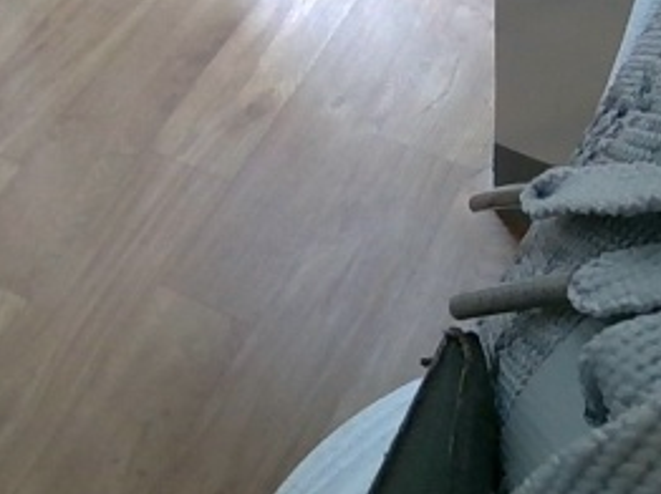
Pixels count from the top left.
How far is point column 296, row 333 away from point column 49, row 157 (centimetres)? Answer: 35.4 centimetres
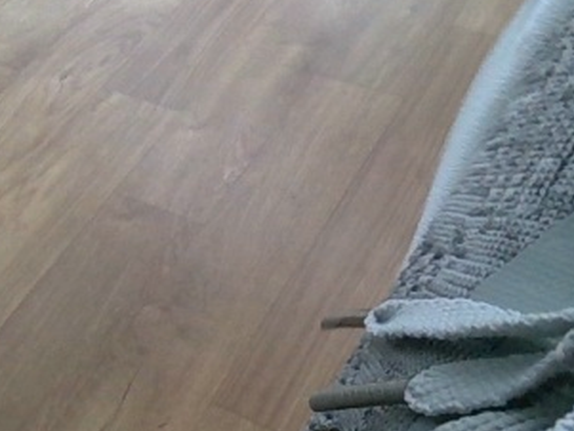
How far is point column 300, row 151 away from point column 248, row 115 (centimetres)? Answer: 8.1 centimetres
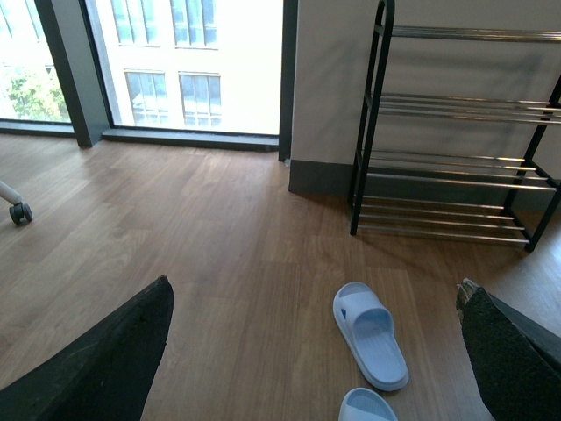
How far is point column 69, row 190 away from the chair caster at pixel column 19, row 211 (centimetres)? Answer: 22.6 centimetres
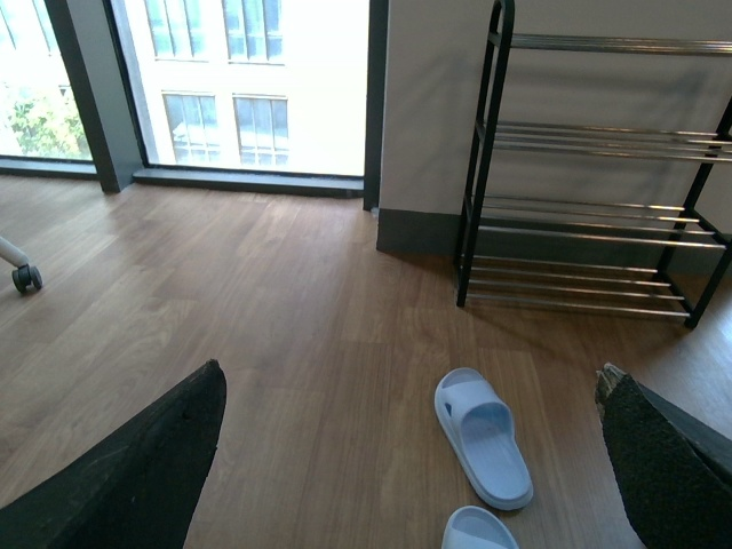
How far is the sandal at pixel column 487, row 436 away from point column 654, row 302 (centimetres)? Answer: 58.8 centimetres
